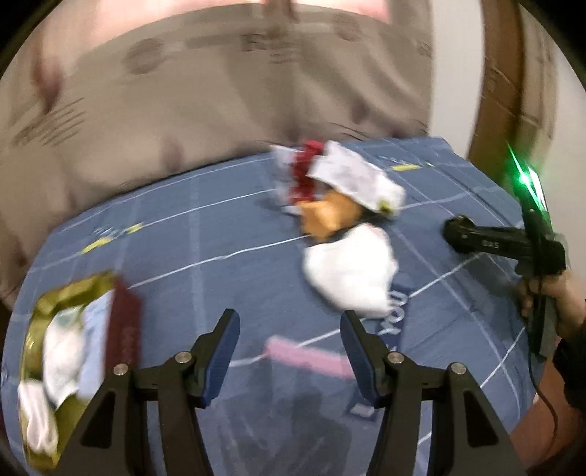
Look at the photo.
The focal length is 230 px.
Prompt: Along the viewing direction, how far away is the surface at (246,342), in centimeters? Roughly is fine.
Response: Approximately 18 cm

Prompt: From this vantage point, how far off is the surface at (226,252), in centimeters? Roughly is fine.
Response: Approximately 26 cm

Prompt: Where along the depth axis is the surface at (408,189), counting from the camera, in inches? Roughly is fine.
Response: Approximately 14 in

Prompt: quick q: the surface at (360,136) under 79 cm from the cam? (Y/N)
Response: Y

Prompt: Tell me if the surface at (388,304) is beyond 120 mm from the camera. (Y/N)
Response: Y

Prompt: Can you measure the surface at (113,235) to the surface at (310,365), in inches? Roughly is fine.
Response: Approximately 15 in

